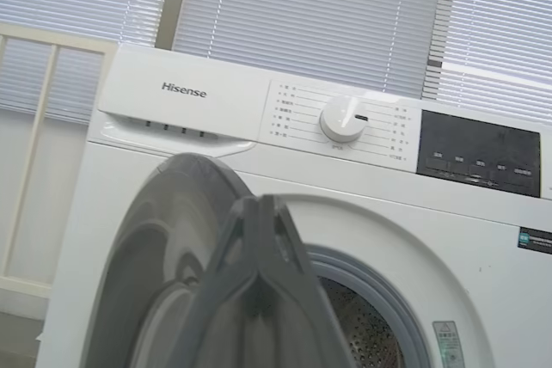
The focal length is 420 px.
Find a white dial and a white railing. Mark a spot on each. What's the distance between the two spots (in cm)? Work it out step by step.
White dial: pixel (342, 120), depth ~ 46.5 cm
White railing: pixel (48, 39), depth ~ 105.7 cm
Gap across the image ~ 67.8 cm
Depth gap = 105.7 - 46.5 = 59.2 cm
Distance = sqrt(gap across the image**2 + depth gap**2) = sqrt(67.8**2 + 59.2**2) = 90.0 cm
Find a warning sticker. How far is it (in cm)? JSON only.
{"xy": [541, 241], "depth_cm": 45.6}
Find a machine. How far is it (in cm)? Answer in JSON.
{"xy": [422, 187], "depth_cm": 46.2}
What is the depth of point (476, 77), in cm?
119.1
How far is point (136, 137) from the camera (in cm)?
46.6
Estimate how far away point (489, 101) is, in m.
1.183
